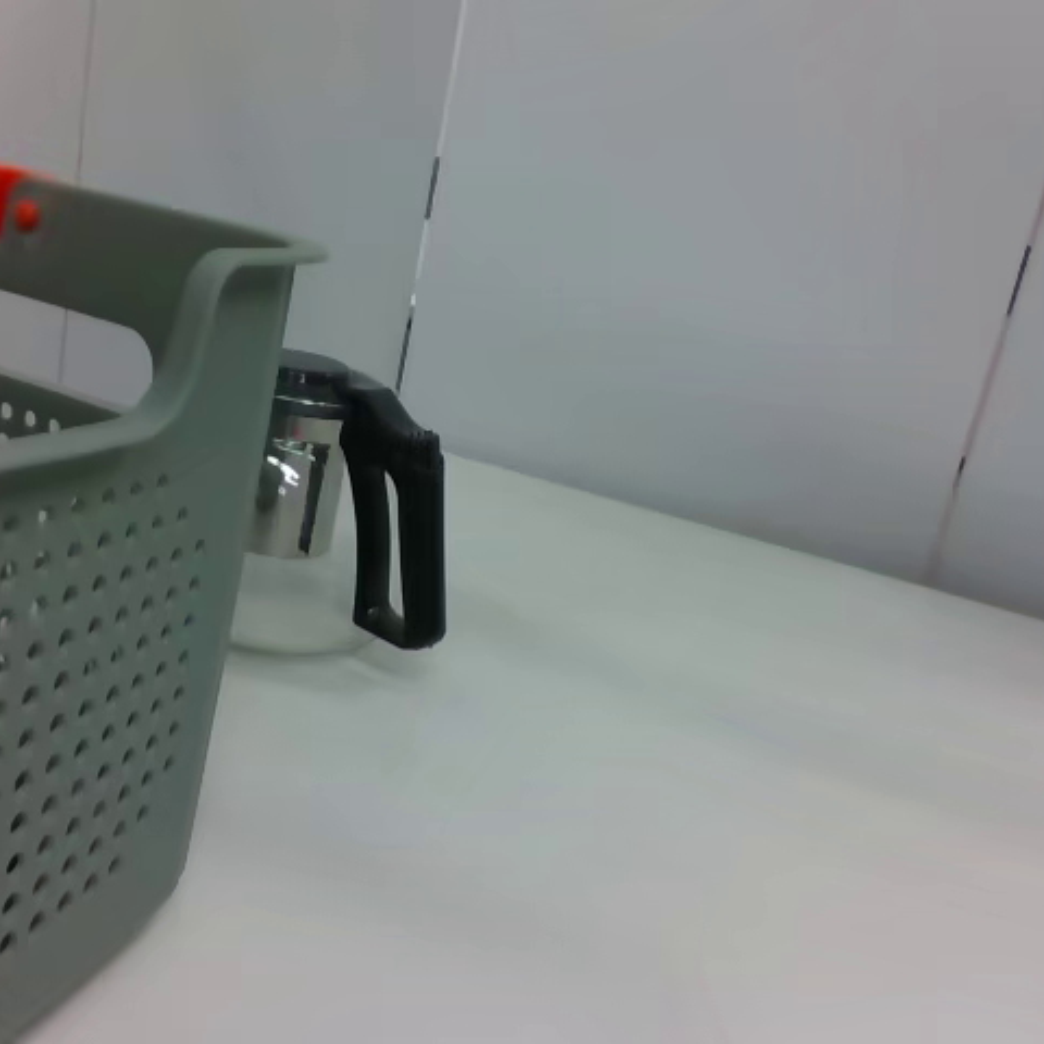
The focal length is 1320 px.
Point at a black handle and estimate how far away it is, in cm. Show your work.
Location: (383, 440)
Edges: (391, 389), (396, 644)
Apparent size = √((396 - 391)² + (644 - 389)²) = 255 px
Real size ≈ 10.6 cm
Distance = focal length · real size / apparent size = 1320 · 10.6 / 255 = 54.9 cm
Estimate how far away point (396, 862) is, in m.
0.434
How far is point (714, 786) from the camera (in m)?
0.528
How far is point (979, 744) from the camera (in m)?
0.618
